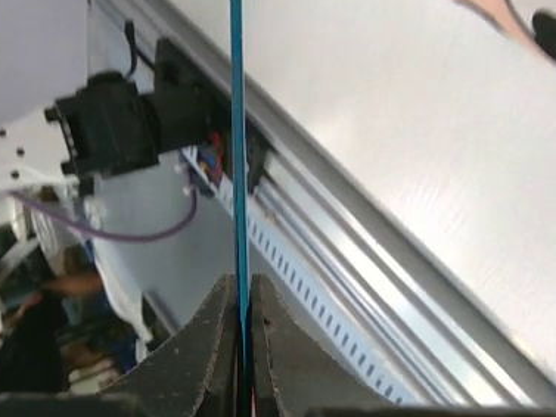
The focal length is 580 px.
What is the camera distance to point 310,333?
21.56 inches

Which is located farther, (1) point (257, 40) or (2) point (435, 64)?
(1) point (257, 40)

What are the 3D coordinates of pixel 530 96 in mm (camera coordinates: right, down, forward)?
(131, -58, 301)

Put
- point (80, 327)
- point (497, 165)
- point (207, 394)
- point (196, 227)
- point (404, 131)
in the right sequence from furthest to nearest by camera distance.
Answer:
point (80, 327), point (196, 227), point (404, 131), point (497, 165), point (207, 394)

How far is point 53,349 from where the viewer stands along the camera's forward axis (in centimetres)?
326.9

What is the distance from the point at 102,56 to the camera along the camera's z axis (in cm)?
77.9

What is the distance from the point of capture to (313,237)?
500 mm

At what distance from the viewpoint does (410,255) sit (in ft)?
1.36

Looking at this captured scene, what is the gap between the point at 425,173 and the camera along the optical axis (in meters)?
0.38

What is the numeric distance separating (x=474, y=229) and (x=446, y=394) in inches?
5.38

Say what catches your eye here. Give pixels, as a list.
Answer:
- fork (238, 65)

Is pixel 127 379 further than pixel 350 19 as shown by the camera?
No

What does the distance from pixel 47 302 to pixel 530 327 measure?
3.46 m

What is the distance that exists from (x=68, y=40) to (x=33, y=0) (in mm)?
77

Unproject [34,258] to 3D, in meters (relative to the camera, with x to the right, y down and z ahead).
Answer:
(-1.388, 0.286, 3.250)

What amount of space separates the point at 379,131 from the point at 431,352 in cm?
16.4

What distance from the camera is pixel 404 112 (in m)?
0.38

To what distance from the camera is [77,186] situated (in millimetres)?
983
